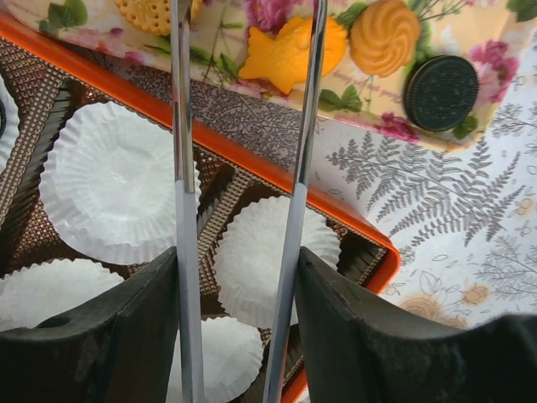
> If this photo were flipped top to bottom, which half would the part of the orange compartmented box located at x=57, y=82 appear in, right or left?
left
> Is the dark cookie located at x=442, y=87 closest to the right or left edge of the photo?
right
